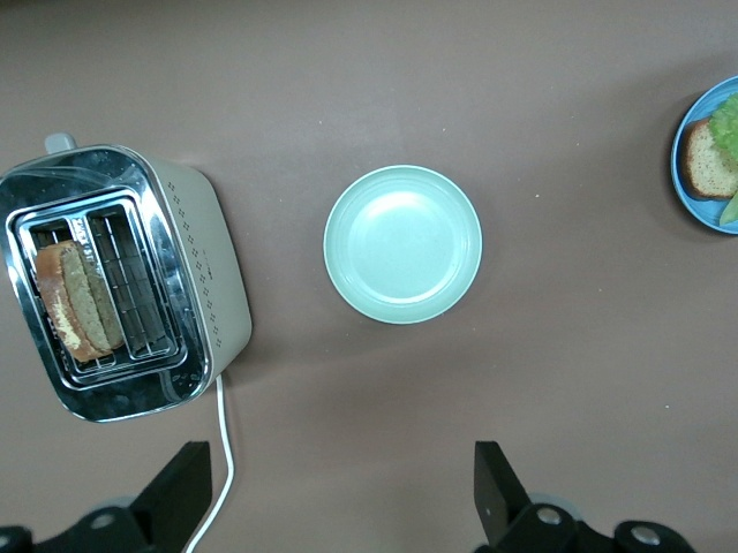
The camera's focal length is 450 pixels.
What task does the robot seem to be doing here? Making toast or a sandwich
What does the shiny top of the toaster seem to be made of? It seems to be made of polished metal.
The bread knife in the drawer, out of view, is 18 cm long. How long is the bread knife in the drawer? 18 cm
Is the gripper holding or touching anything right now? No, the gripper is open and isn't holding anything.
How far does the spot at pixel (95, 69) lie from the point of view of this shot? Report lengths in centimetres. 54.5 cm
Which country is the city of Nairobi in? Nairobi is in Kenya.
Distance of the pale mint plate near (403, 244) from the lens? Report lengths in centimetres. 57.6 cm
